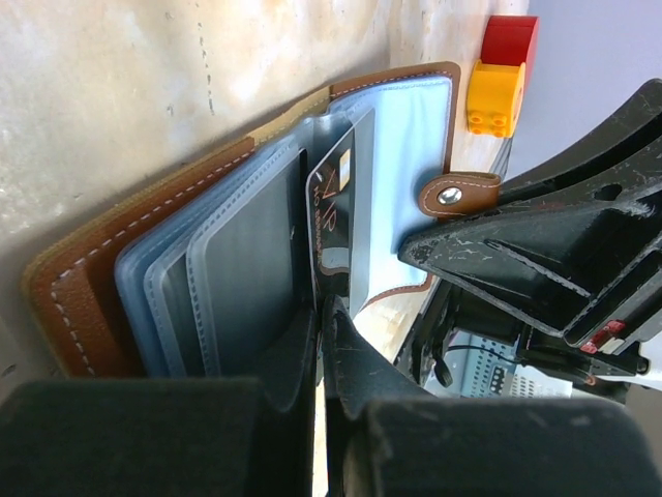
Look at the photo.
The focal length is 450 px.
Question: Distance of the spot at <541, 55> from the lens (centimeters)? Just the number.
Answer: 54.9

Question: From where this photo was taken, how far away is the spot at <637, 281> (centimeters)? Just the number.
Answer: 17.3

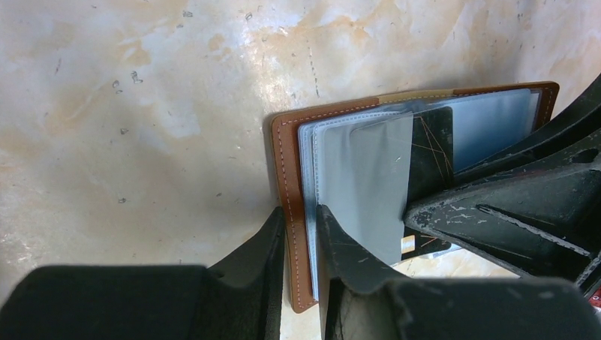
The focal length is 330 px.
Question: Distance of the spot at <295, 281> from the lens (centimeters)? Just the number.
Answer: 16.3

Question: From where this photo was taken, how far away is the spot at <61, 324> (centimeters)? Just the number.
Answer: 3.1

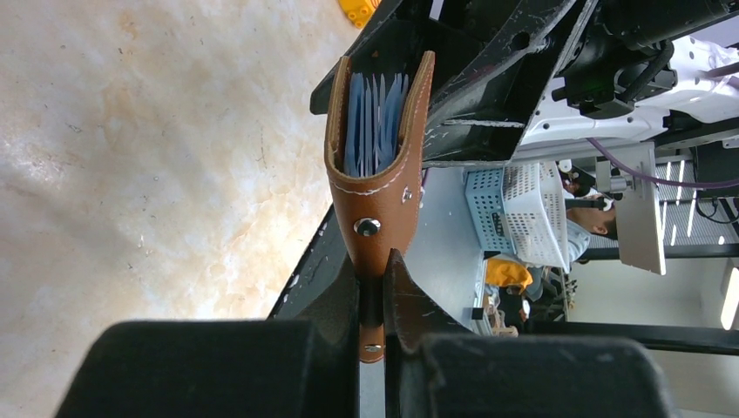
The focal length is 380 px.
Question: Distance of the spot at <523, 29> from the lens (centimeters)? Just the number.
Answer: 16.2

Question: From where this photo was taken, how far away is the spot at <230, 138> (centimeters)? Just the number.
Answer: 27.5

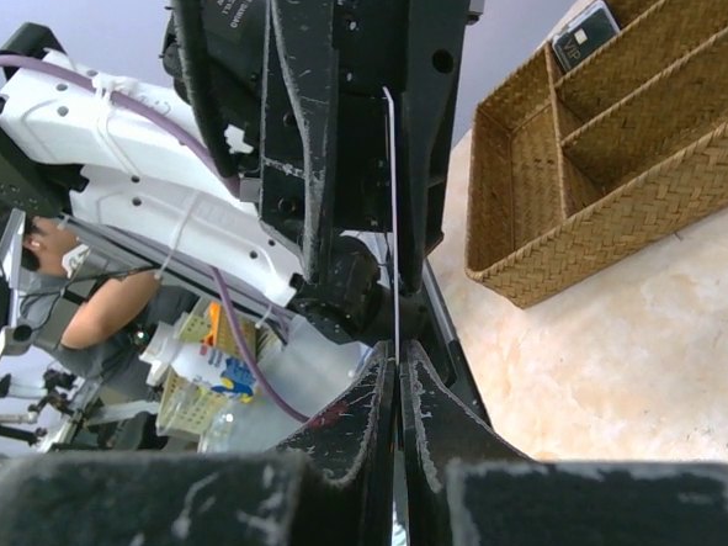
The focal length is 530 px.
Question: Distance of the spot at <511, 6> from the lens (centimeters)? Just the number.
Answer: 67.7

Question: From where this photo was taken, how far away is the spot at <78, 91> (centimeters)? Just the number.
Answer: 36.8

